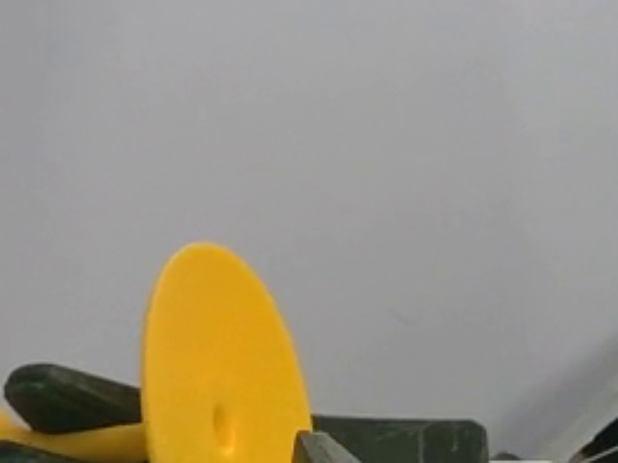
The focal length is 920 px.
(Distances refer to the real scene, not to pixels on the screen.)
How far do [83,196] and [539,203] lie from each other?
374 mm

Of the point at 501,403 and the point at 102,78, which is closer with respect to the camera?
the point at 102,78

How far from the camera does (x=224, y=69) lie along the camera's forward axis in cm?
70.3

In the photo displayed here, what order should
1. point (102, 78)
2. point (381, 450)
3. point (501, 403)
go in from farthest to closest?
point (501, 403) > point (102, 78) > point (381, 450)

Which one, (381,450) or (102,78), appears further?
(102,78)

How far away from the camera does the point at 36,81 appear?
2.181 feet

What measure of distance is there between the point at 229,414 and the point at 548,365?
2.340ft

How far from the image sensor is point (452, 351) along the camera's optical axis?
0.82m

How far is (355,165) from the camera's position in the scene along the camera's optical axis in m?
0.75

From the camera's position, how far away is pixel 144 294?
0.73 meters

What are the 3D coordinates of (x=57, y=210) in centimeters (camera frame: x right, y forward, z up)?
(-19.2, 69.2, 1.7)

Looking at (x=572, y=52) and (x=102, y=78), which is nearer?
(x=102, y=78)

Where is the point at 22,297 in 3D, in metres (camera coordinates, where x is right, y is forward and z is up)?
(-0.225, 0.700, -0.050)

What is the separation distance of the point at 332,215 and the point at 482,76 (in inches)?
6.16

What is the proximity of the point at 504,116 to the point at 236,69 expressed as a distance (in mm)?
220

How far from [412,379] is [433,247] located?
0.387 feet

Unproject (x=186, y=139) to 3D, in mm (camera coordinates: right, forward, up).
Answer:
(-94, 708, 69)

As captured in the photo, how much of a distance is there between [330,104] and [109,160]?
17.5 centimetres

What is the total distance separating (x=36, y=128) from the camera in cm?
67.3

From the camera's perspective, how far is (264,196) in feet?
2.41

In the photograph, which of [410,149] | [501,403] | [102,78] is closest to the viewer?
[102,78]

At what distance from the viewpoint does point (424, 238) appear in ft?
2.56

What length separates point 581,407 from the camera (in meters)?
0.87
